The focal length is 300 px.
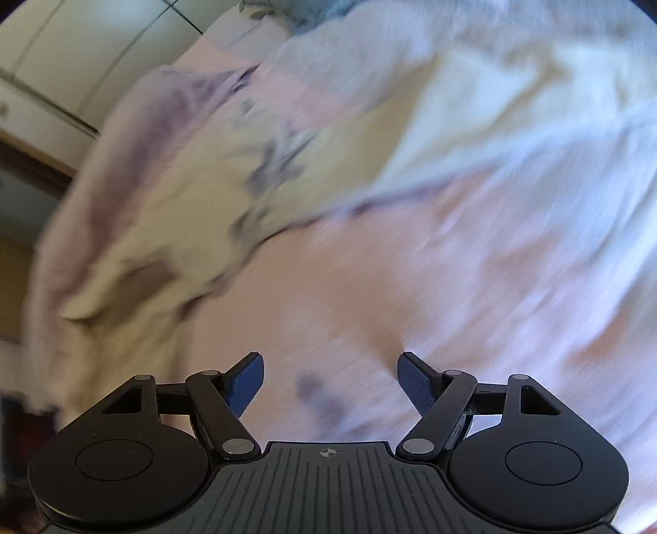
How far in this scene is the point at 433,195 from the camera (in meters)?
0.186

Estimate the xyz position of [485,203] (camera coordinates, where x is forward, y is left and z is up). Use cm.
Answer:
(16.5, -10.6, 5.1)

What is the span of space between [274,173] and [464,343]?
225mm

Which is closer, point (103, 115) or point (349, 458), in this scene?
point (349, 458)

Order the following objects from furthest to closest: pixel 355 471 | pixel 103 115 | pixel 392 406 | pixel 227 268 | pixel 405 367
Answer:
pixel 103 115 → pixel 227 268 → pixel 392 406 → pixel 405 367 → pixel 355 471

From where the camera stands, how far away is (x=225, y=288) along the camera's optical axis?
27.0 centimetres

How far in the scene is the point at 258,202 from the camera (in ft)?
0.910

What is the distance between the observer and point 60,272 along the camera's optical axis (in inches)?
16.81

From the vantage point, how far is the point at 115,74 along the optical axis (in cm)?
103.0

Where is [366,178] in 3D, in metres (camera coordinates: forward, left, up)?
(0.218, -0.036, 0.080)

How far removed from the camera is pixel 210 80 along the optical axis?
392 millimetres

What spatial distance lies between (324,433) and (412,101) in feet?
0.878

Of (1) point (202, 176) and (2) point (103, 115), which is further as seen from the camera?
(2) point (103, 115)

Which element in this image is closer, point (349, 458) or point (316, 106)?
point (349, 458)

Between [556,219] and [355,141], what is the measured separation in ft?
0.556

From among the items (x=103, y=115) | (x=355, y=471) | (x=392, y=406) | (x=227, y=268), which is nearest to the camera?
(x=355, y=471)

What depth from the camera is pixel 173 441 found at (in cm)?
5.3

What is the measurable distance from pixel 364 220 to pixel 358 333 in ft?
0.262

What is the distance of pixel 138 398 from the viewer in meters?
0.073

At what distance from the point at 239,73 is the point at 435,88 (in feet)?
1.077

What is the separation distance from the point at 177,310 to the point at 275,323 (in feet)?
0.458

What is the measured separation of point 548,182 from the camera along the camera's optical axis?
0.141 m

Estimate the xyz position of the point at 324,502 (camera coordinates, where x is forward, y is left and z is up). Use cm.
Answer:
(4.1, -0.1, -3.7)
